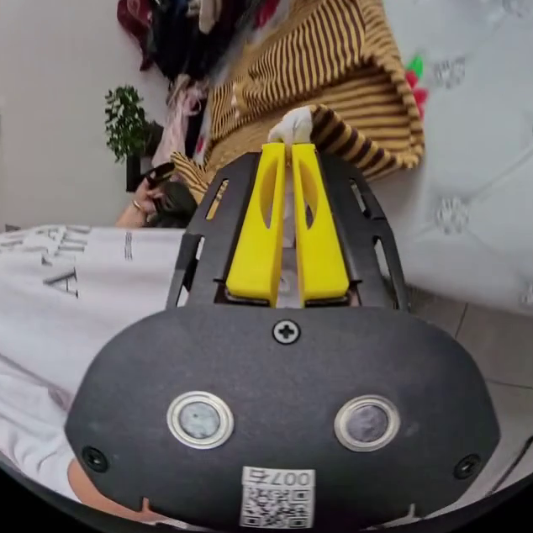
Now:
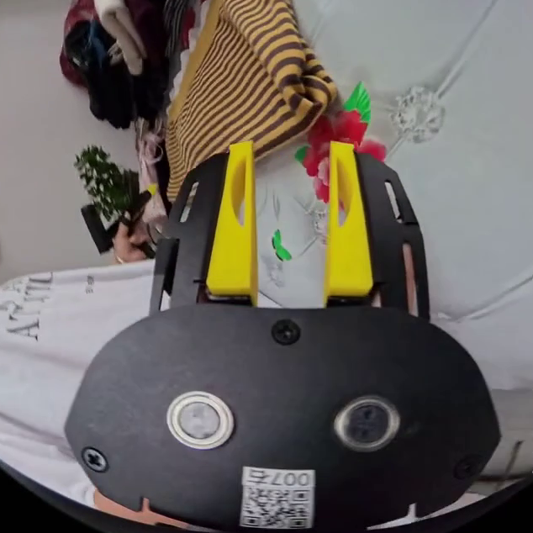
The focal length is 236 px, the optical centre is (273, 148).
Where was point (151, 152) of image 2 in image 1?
[190, 105]
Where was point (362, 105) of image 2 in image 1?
[416, 68]
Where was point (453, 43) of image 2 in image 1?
[473, 42]
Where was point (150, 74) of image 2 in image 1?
[215, 37]
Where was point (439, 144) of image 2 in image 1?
[459, 90]
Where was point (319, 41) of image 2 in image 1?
[395, 31]
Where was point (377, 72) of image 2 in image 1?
[428, 52]
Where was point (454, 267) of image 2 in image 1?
[464, 162]
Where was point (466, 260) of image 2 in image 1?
[472, 157]
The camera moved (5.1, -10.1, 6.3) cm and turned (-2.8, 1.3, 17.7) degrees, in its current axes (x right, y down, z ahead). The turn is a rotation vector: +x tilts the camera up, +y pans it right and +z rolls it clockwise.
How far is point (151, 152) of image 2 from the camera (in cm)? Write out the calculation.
Match in image 1: (190, 105)
Lens distortion: too large to triangulate
Depth: about 69.3 cm
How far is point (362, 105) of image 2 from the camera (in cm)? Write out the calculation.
Match in image 1: (416, 68)
Lens distortion: too large to triangulate
Depth: about 13.4 cm
